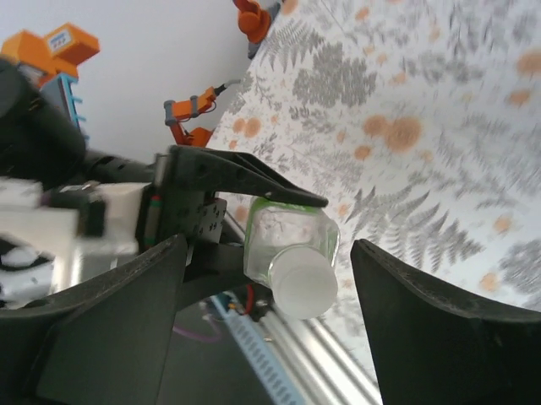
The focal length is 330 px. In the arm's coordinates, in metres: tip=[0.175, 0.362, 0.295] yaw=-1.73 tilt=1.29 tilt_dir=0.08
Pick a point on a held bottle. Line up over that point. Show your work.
Held bottle: at (303, 280)
Where the gripper would land: (298, 251)
Error right in the picture: about 0.003 m
Error up in the picture: about -0.015 m
Picture right, in the arm's axes = (cos(yaw), sin(yaw)) = (cos(-1.73), sin(-1.73)) = (-0.159, -0.987)
Picture up, in the arm's axes = (-sin(yaw), cos(yaw)) = (0.987, -0.159)
Move = error right * picture right + error up * picture up = 0.003 * (-0.159, -0.987) + (-0.015) * (0.987, -0.159) = (-0.015, -0.001) m
New position = tip + move = (0.175, 0.362) + (-0.015, -0.001) = (0.160, 0.361) m
Distance to move = sqrt((-0.015)^2 + (-0.001)^2) = 0.015 m
Lined up before the move (within 0.02 m)? 0.015 < 0.02, so yes
